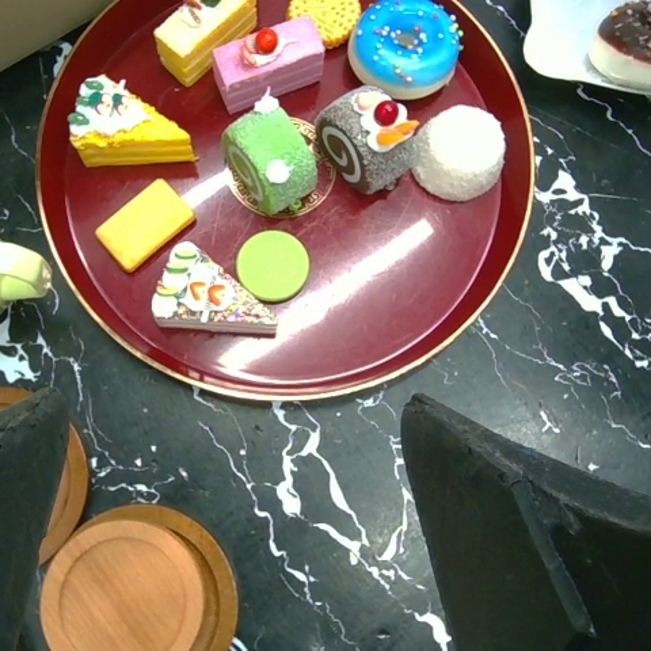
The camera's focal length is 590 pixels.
Which side of the yellow cake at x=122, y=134, right or left from the camera's view, can a gripper come in from sideways with no risk of bumping the blue doughnut at x=406, y=37?
Answer:
left
Ignoring the half of the frame that the yellow cake is missing from, which half remains to look at, right or left?
Answer:
left
Starting your eye at the chocolate doughnut at x=629, y=54 in the image and moving it to the blue doughnut at x=406, y=37, does your gaze move right or left?
Answer:
left
If the camera had to face the chocolate doughnut at x=629, y=54 squarely, which way would it rotate, left or right?
Answer:
right
